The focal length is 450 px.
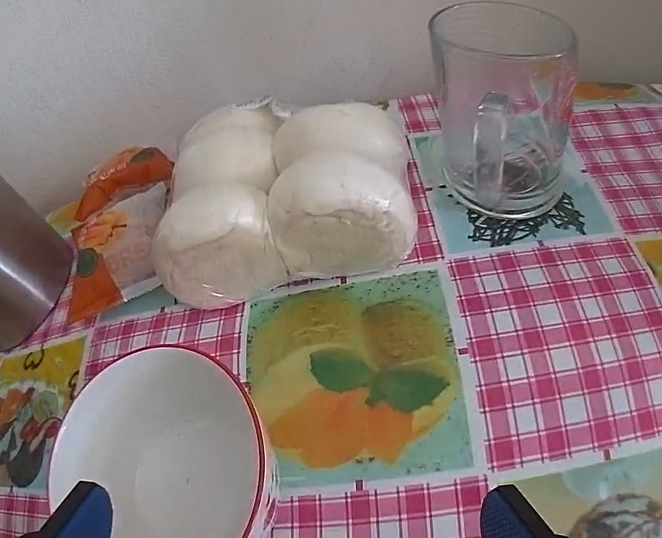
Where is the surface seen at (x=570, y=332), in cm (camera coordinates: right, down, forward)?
(12.6, 2.8, 20.8)

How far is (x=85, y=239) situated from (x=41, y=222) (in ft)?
0.280

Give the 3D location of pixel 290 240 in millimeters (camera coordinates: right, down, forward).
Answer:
(-20, -15, 228)

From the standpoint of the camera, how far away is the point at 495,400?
197 millimetres

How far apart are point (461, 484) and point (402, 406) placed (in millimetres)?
48

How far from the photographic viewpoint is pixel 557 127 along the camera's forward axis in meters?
0.214

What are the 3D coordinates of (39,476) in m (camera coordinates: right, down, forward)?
(-0.196, 0.131, 0.226)

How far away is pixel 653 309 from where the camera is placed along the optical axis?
20.2 centimetres

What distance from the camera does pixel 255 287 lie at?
0.253m

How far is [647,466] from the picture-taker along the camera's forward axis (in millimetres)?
159

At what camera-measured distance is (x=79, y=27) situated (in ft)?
0.991

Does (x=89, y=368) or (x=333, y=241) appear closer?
(x=333, y=241)

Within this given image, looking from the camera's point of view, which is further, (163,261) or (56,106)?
(56,106)

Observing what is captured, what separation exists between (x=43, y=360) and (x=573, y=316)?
1.199ft

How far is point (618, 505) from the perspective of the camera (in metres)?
0.153

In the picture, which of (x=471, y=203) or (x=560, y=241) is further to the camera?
(x=471, y=203)

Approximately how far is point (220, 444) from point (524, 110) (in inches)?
9.08

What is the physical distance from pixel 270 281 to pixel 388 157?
9.6cm

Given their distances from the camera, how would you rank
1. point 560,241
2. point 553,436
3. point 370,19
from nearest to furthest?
point 553,436, point 560,241, point 370,19

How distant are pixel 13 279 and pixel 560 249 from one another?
39.1 cm

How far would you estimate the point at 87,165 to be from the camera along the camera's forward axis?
1.367ft

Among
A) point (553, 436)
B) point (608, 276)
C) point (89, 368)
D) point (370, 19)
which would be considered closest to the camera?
point (553, 436)

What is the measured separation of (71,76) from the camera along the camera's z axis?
0.337 meters
